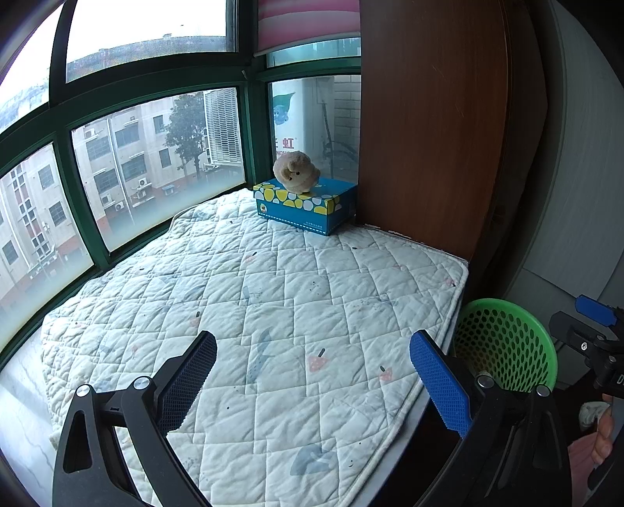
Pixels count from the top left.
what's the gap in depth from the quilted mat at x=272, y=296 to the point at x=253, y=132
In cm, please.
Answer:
33.5 cm
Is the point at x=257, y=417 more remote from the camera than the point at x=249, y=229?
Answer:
no
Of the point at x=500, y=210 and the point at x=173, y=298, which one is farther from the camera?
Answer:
the point at x=500, y=210
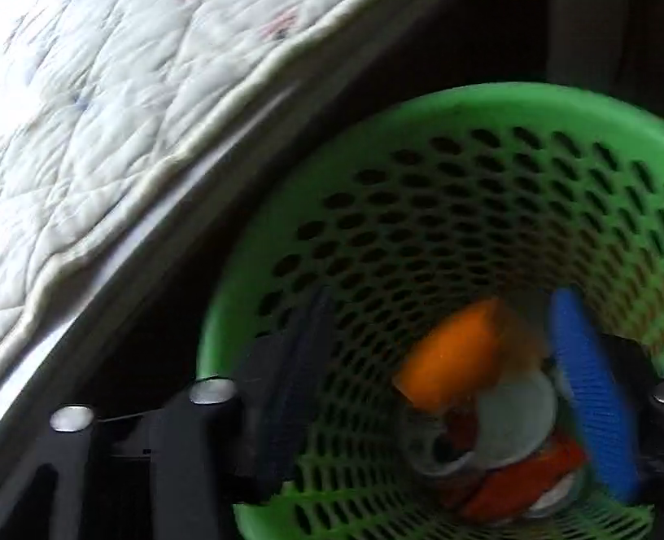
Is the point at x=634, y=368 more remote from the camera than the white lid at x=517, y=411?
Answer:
no
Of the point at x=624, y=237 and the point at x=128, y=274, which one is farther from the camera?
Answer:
the point at x=624, y=237
